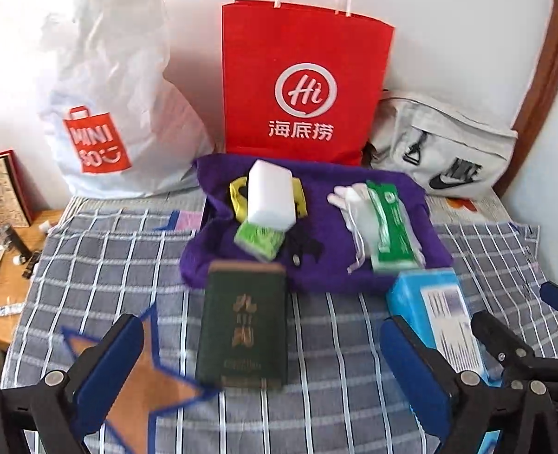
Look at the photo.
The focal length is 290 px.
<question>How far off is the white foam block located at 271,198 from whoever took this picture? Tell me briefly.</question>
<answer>Depth: 13.0 inches.</answer>
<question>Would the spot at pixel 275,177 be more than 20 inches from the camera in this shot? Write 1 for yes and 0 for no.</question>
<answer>0</answer>
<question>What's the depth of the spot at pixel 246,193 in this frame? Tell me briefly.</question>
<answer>Estimated at 15.4 inches.</answer>
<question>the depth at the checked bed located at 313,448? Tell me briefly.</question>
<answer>I'd estimate 8.6 inches.</answer>
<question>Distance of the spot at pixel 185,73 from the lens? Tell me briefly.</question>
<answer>16.4 inches from the camera.</answer>
